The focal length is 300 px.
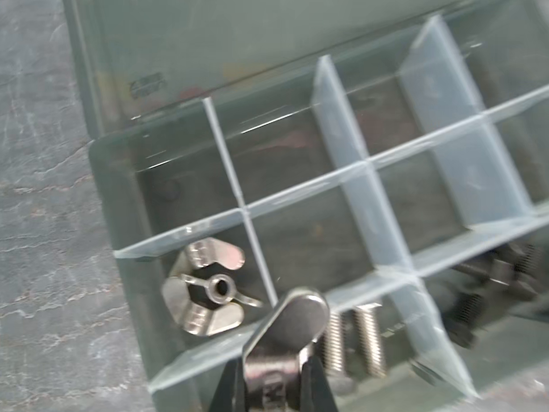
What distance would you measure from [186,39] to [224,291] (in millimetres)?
184

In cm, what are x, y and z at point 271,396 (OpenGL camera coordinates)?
(-0.1, -4.6, -7.8)

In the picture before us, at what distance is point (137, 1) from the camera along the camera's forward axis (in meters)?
0.24

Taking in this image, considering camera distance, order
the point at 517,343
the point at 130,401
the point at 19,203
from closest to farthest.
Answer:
the point at 517,343, the point at 130,401, the point at 19,203

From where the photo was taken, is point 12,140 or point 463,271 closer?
point 463,271

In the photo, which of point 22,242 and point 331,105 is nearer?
point 331,105

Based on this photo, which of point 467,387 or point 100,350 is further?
point 100,350

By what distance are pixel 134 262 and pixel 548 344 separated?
0.779ft

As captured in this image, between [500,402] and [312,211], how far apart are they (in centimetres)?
17.4

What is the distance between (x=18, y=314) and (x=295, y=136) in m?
0.23

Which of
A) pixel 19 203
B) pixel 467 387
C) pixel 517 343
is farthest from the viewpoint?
pixel 19 203

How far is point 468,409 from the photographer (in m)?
0.20

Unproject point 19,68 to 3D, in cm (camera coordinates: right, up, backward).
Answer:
(-20.1, 10.1, -23.4)

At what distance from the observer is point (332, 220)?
8.46 inches

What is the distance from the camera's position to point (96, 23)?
23.5 centimetres

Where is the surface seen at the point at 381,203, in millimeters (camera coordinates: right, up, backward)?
(58, 1, -163)

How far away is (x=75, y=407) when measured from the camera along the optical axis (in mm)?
196

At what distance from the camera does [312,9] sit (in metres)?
0.24

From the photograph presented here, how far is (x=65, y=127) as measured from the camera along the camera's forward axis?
8.94 inches

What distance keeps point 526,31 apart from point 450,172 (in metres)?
0.10

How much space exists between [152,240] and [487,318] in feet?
0.73

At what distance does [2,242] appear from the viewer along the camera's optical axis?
0.21 meters

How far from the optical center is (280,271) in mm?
208
